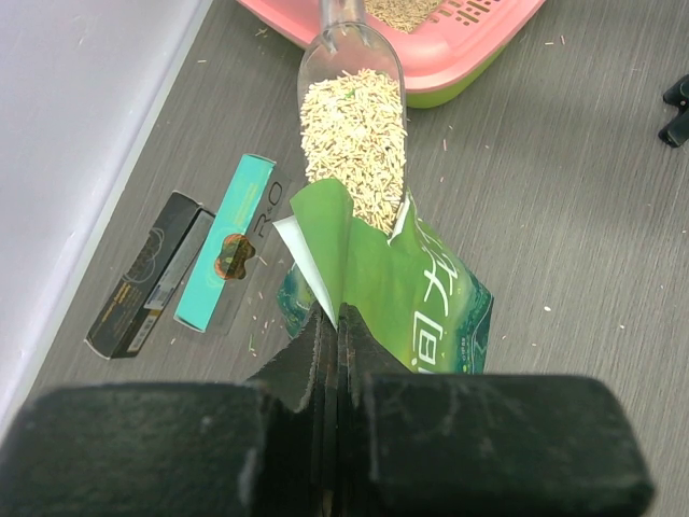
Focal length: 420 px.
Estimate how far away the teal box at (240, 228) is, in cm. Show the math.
True span ~ 18.6 cm
Endpoints: (198, 330), (270, 160)
Apparent span = sqrt((270 - 198)**2 + (330 - 160)**2) = 185 px
Depth = focal length * true span / apparent span = 420 * 18.6 / 185 = 42.2 cm
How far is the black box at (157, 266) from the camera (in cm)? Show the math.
True span ~ 18.5 cm
Endpoints: (104, 357), (195, 203)
Apparent span = sqrt((195 - 104)**2 + (357 - 203)**2) = 179 px
Depth = focal length * true span / apparent span = 420 * 18.5 / 179 = 43.4 cm
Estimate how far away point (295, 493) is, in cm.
5.5
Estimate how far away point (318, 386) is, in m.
0.078
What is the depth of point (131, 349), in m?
0.462
